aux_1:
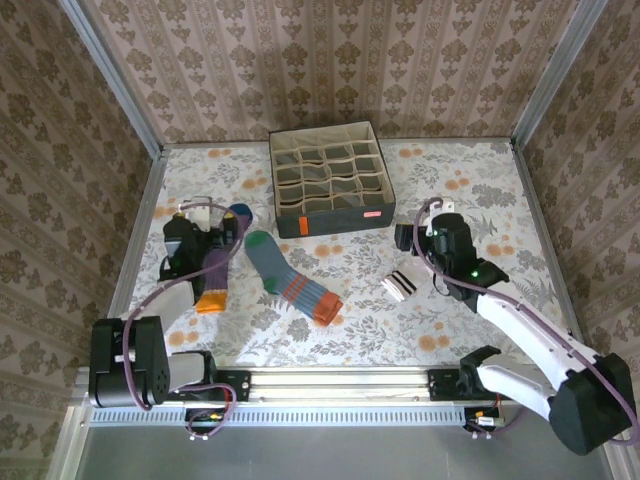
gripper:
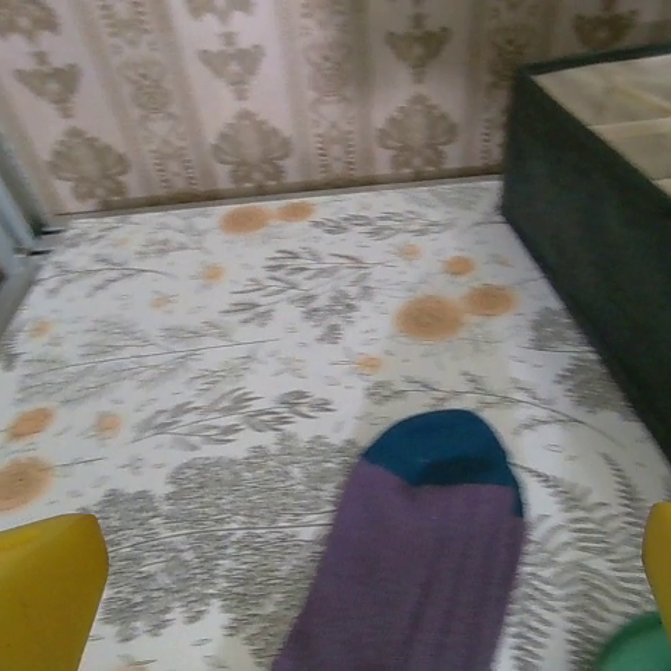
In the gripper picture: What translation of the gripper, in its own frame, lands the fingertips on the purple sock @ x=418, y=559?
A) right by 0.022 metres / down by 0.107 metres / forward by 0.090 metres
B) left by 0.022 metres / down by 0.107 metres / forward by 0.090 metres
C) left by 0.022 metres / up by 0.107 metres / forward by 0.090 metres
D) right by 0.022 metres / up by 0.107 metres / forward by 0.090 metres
A
